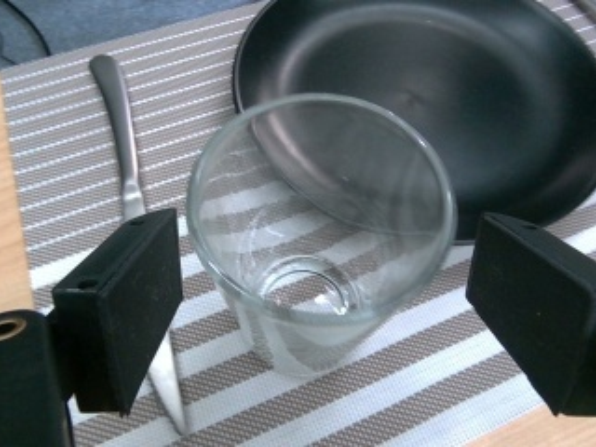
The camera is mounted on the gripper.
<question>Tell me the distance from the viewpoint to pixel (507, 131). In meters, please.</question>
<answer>0.234</answer>
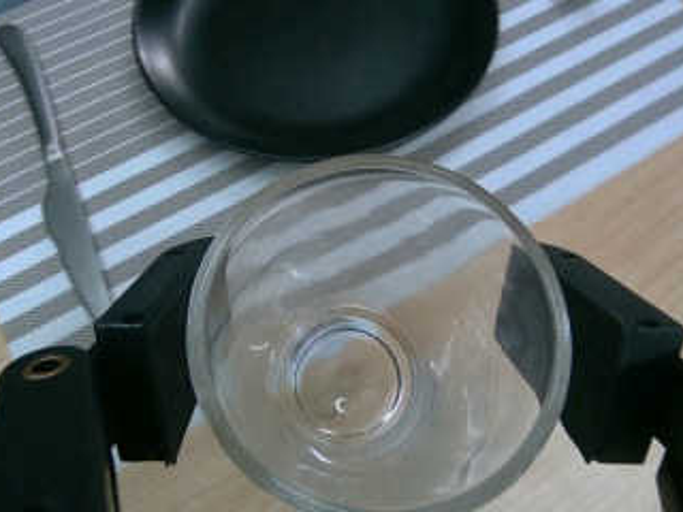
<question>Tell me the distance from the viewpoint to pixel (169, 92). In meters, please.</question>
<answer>0.253</answer>
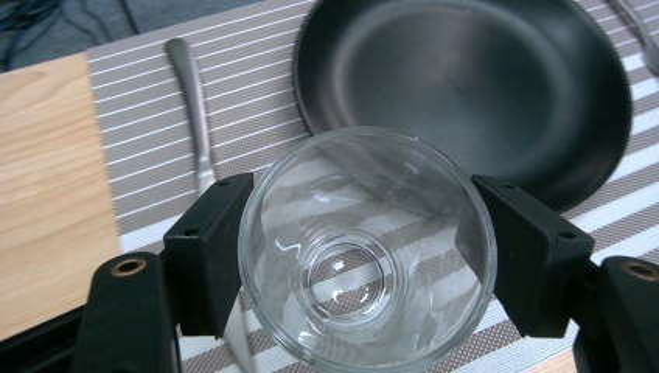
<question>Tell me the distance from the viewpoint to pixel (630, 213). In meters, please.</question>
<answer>0.207</answer>
